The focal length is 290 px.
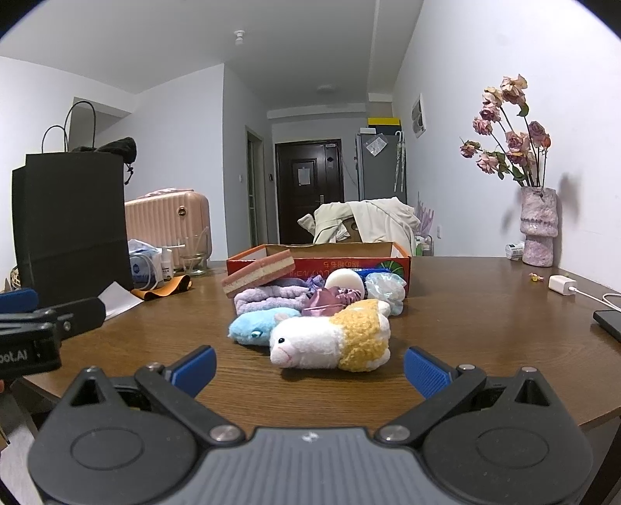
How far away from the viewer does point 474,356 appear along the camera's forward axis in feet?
0.889

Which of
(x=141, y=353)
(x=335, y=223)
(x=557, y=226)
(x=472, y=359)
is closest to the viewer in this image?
(x=472, y=359)

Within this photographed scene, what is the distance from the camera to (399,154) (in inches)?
117.78

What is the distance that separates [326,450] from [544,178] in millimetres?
979

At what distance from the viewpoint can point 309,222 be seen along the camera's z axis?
1.471 m

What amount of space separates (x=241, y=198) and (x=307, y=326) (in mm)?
3448

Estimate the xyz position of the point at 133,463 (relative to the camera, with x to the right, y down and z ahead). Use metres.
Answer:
(-0.034, 0.035, 0.039)

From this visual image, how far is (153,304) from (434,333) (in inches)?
19.50

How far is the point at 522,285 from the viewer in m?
0.501

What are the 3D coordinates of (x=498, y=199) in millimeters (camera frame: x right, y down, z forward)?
(829, -362, 1051)

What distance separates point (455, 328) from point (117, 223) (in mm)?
667

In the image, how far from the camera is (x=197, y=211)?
2.615 ft

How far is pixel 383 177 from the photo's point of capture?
3109mm

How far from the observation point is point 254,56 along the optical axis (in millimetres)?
2442

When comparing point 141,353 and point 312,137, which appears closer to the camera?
point 141,353

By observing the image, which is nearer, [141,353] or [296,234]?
[141,353]

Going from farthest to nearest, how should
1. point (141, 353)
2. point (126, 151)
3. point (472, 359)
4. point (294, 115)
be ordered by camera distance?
point (294, 115) → point (126, 151) → point (141, 353) → point (472, 359)

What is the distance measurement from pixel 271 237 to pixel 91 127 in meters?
3.538

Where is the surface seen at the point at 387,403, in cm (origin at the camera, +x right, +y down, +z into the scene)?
(6.2, 10.1, 21.7)

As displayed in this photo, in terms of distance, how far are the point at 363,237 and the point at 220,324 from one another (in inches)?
42.55

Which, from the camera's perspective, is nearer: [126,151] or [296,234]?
[126,151]

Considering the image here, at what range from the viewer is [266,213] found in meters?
4.573

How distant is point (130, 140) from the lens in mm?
520
